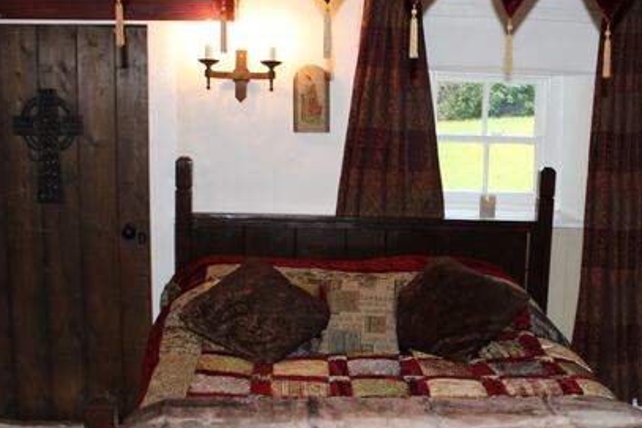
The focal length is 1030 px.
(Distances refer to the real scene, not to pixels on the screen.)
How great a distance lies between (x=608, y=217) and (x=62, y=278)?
2.54m

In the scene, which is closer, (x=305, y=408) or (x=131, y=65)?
(x=305, y=408)

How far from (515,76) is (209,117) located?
1.46 meters

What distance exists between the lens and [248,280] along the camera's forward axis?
409cm

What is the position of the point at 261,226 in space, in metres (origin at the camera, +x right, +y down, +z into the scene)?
(-0.26, 0.06, 4.68)

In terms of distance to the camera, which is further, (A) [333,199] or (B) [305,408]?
(A) [333,199]

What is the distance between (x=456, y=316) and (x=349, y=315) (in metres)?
0.45

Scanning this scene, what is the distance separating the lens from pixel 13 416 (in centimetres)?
501

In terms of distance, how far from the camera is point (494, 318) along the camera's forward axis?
399 centimetres

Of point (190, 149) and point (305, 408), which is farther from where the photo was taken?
point (190, 149)

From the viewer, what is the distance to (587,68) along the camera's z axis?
15.6 ft

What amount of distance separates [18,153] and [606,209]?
269 centimetres

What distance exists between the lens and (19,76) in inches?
189

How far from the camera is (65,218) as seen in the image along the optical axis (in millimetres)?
4856

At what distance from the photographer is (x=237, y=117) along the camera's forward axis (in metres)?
4.76

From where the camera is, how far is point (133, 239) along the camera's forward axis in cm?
484

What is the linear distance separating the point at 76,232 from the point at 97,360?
0.61m

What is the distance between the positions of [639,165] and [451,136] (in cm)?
92

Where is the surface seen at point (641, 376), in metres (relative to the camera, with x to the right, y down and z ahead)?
(1.54, 0.78, 4.81)

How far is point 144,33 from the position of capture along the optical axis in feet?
15.5

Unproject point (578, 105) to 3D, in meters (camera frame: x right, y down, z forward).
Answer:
(1.24, -0.53, 4.90)
